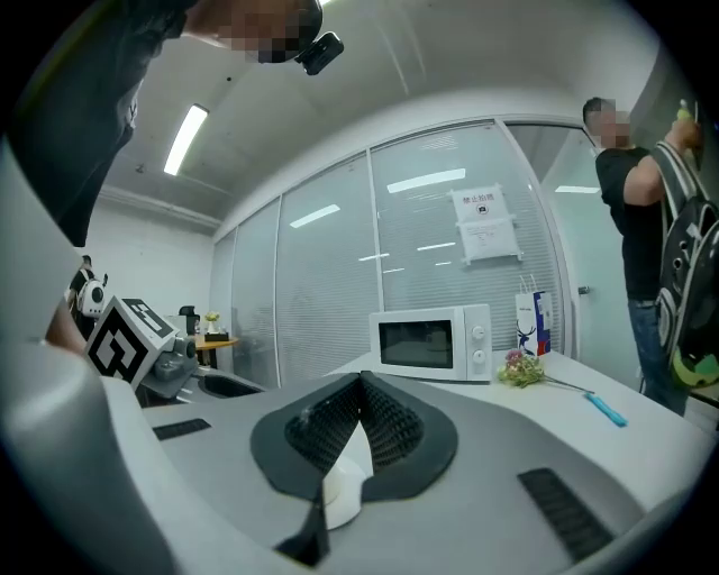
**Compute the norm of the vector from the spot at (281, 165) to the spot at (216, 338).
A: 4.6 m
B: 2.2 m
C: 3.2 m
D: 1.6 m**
B

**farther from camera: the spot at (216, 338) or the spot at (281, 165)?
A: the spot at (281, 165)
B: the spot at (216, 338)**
A

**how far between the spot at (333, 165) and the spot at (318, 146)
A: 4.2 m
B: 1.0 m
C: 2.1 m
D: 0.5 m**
D

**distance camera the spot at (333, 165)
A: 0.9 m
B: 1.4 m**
B

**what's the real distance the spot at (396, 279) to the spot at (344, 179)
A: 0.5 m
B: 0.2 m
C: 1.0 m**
C

